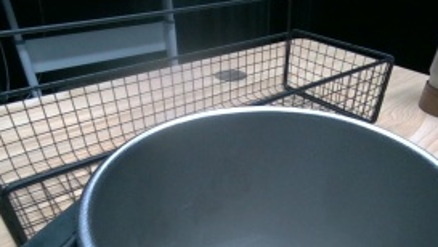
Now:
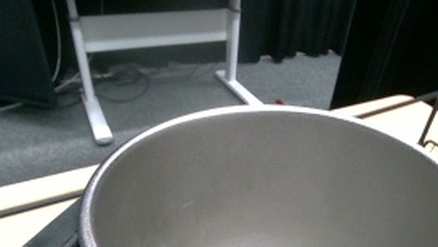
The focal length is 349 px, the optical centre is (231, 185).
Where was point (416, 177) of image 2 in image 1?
on the gripper
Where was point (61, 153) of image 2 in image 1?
hidden
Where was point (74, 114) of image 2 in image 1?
hidden
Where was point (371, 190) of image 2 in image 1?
moved
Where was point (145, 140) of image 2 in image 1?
on the gripper
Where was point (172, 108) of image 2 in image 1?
hidden
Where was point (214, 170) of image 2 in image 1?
moved
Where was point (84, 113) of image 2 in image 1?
hidden
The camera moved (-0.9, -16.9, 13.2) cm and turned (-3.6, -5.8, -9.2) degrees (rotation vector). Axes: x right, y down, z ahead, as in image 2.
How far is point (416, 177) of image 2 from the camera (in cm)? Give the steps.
Same point in image 1: it moves with the camera, so can't triangulate
Depth by eye ≈ 8.7 cm
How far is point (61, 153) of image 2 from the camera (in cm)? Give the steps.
Same point in image 1: hidden, so can't triangulate
Depth by eye ≈ 137.9 cm
